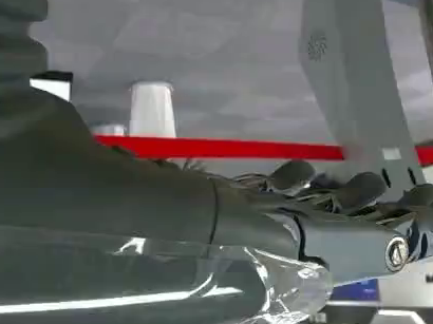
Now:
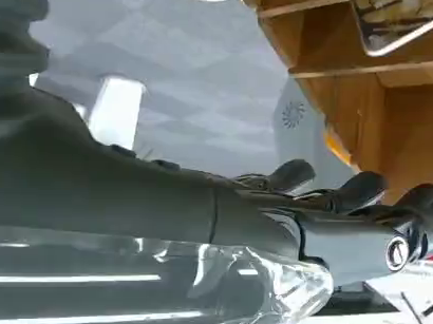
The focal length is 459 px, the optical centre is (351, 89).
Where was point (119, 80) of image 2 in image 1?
[146, 85]
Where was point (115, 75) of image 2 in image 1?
[142, 82]
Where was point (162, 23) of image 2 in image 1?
[169, 10]
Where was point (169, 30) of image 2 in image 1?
[178, 15]
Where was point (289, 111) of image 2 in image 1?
[313, 43]
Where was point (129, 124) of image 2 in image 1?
[169, 124]
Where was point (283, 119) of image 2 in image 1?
[310, 55]
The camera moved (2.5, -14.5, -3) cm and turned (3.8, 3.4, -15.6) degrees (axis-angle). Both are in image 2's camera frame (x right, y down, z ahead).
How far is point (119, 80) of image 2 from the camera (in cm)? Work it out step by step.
Match in image 1: (146, 85)
Lens distortion: small
Without the rotation = (146, 85) rotated by (-3.8, -3.4, 15.6) degrees = (118, 55)
Shift in y = 55 - 80 = -25 px
Pixels from centre = 55 - 89 = -34 px
Depth = (focal length * move down - pixels from centre * move ahead) / shift = (459 * (-14.5) - (-34) * (-3)) / (-25) = (-6655.5 - 102) / (-25) = -6757.5 / (-25) = 270.3 cm
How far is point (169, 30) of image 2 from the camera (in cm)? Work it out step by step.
Match in image 1: (178, 15)
Lens distortion: small
Without the rotation = (178, 15) rotated by (-3.8, -3.4, 15.6) degrees = (171, -4)
Shift in y = -4 - 30 = -34 px
Pixels from centre = -4 - 89 = -93 px
Depth = (focal length * move down - pixels from centre * move ahead) / shift = (459 * (-14.5) - (-93) * (-3)) / (-34) = (-6655.5 - 279) / (-34) = -6934.5 / (-34) = 204.0 cm
